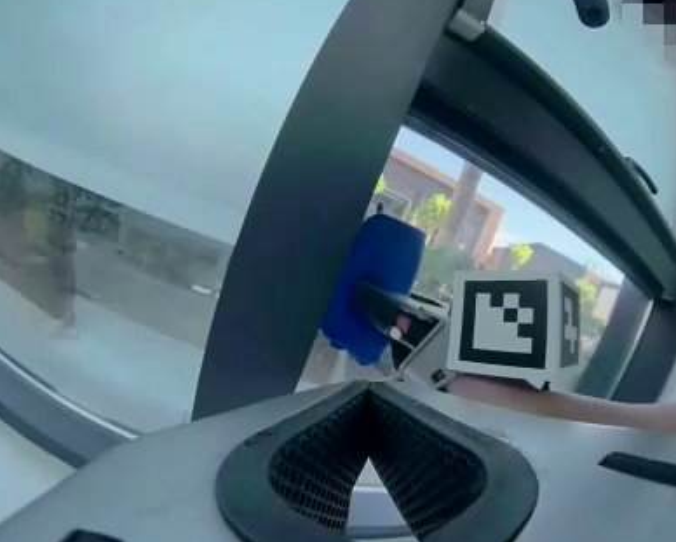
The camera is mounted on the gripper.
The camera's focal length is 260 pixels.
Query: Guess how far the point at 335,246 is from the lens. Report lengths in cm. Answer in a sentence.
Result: In camera coordinates, the point at 335,246 has a depth of 18.8 centimetres.
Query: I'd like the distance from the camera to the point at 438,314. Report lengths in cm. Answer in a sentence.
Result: In camera coordinates, the point at 438,314 has a depth of 18.2 centimetres.
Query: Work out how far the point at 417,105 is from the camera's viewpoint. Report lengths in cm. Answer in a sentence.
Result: The camera is separated from the point at 417,105 by 26.3 centimetres.
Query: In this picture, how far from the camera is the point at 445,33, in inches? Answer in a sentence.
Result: The point at 445,33 has a depth from the camera of 7.6 inches.
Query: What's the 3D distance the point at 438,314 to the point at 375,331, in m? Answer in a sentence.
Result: A straight line from the point at 438,314 to the point at 375,331 would be 0.092 metres long.
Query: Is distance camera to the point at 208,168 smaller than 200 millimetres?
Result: No.
